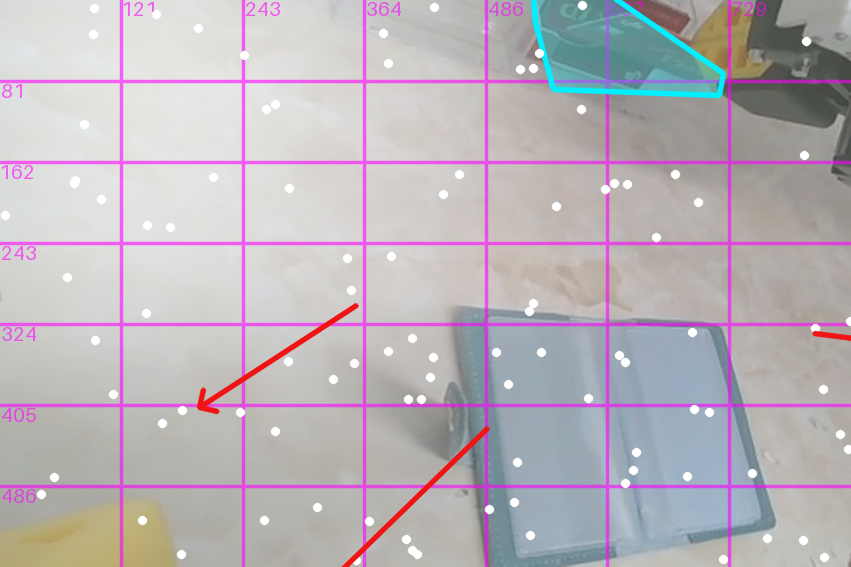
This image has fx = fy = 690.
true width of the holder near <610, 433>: 0.101 meters
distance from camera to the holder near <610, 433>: 0.289 meters
